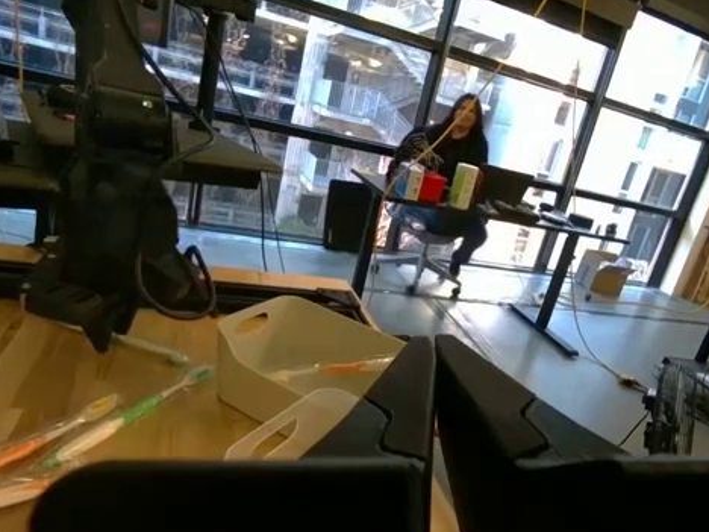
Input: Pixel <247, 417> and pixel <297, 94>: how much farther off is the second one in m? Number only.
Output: 2.96
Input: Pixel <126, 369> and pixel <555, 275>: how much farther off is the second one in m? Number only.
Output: 2.63
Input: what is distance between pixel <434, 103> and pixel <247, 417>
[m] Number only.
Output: 3.50
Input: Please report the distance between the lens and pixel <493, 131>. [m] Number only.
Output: 3.81
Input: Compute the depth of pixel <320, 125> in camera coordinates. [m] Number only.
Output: 3.56
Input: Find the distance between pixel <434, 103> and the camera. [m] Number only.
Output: 3.65
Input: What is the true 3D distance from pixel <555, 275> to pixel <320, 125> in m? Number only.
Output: 1.95
